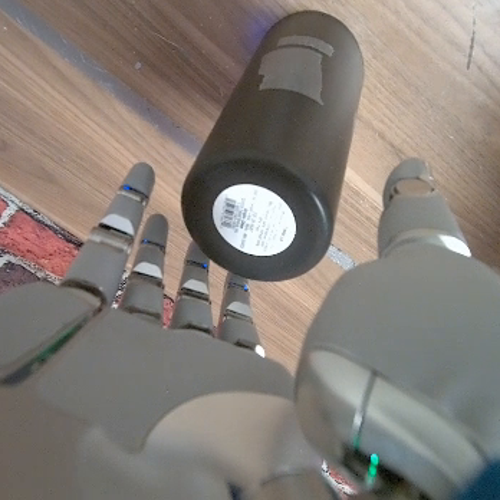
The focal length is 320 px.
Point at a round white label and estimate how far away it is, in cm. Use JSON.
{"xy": [253, 214], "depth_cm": 14.2}
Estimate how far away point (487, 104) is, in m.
0.234
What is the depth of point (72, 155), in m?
0.383
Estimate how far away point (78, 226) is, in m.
0.471
